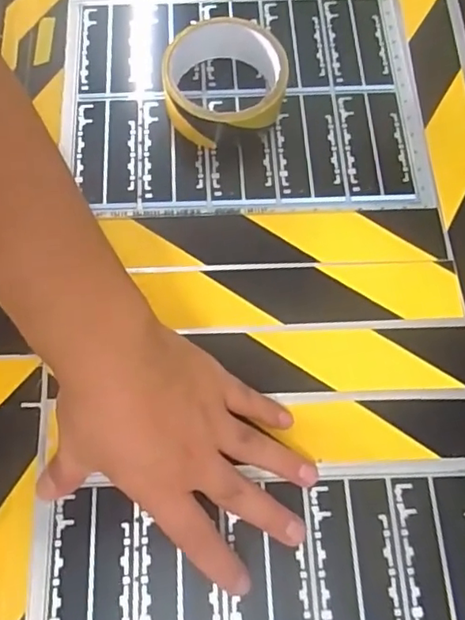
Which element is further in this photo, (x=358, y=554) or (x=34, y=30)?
(x=34, y=30)

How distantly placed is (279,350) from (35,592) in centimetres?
20.1

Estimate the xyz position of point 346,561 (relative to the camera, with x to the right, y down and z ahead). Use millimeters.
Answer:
(65, 141, 368)

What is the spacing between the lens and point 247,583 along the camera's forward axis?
1.161ft

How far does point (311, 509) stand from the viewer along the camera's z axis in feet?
1.220

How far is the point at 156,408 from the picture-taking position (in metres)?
0.303

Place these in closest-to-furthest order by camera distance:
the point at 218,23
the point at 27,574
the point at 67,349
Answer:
the point at 67,349 < the point at 27,574 < the point at 218,23

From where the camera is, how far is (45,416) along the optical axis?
375 millimetres

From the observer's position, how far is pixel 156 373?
30.0cm

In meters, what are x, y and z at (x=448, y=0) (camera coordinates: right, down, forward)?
(0.183, -0.263, 0.458)

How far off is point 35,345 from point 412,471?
243 millimetres

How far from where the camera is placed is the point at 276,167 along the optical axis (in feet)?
1.365

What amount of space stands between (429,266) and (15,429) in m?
0.297

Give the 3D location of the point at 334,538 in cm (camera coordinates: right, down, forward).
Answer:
(5.8, 13.0, 37.0)

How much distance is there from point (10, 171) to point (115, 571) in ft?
0.795

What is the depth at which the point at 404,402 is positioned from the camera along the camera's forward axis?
390mm

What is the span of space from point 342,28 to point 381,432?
314 mm

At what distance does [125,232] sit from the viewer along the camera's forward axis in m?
0.402

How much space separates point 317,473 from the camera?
0.370 m

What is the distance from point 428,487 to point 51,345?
0.245m

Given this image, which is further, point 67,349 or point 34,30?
point 34,30

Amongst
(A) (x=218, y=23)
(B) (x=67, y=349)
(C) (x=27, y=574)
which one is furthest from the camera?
(A) (x=218, y=23)

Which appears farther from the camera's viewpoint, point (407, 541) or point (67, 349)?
point (407, 541)
